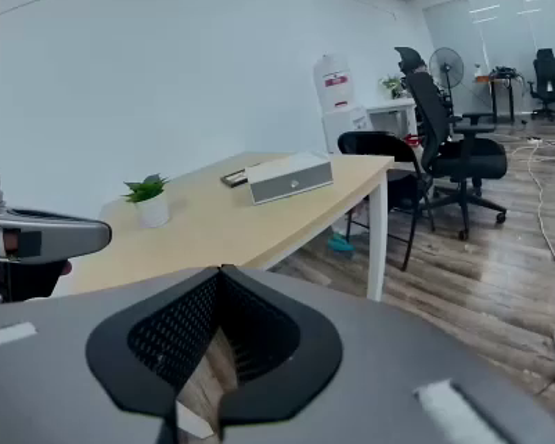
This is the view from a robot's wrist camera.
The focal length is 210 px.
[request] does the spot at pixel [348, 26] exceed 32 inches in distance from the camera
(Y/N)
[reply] Y
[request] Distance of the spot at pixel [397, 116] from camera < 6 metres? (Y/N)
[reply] Y
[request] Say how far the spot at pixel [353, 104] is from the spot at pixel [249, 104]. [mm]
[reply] approximately 955 millimetres
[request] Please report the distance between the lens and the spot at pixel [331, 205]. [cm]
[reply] approximately 51.6 centimetres
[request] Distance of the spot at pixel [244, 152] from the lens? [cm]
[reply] approximately 136.9 centimetres
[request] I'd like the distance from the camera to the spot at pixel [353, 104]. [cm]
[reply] approximately 164.4 centimetres
